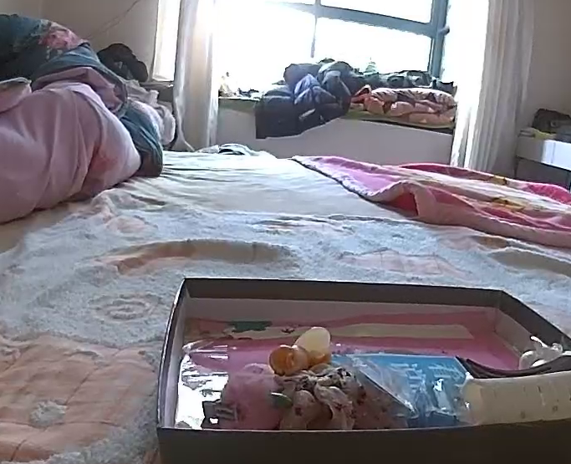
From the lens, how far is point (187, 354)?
362 mm

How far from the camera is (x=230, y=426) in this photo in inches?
10.17

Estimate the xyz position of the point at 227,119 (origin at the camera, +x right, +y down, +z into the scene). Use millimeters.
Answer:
(-328, -650, 2911)

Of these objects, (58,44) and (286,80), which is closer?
(58,44)

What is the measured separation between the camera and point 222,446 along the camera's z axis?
21.4 cm

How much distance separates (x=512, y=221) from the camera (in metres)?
0.920

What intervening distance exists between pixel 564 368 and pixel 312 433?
8.35 inches

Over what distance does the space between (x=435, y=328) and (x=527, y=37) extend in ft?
9.778

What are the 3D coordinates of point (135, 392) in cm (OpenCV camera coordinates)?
(-9.8, 10.1, 31.4)

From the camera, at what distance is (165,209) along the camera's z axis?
858 mm

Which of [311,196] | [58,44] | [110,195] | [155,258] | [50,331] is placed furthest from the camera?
[58,44]

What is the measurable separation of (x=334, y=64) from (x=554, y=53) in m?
1.402

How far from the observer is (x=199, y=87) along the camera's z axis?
8.801 feet

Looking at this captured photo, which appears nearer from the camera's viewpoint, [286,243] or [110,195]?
[286,243]

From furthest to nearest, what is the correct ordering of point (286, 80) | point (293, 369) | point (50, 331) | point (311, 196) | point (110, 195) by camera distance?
point (286, 80), point (311, 196), point (110, 195), point (50, 331), point (293, 369)

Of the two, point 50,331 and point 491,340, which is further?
point 491,340

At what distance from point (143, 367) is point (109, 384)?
35mm

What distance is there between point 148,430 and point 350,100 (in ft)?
9.448

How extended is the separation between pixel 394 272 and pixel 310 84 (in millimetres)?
2482

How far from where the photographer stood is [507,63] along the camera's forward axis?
9.141ft

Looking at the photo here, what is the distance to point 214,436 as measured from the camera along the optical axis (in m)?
0.213

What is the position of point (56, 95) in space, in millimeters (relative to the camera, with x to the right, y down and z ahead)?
(-408, -263, 851)

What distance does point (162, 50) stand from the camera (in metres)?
2.657
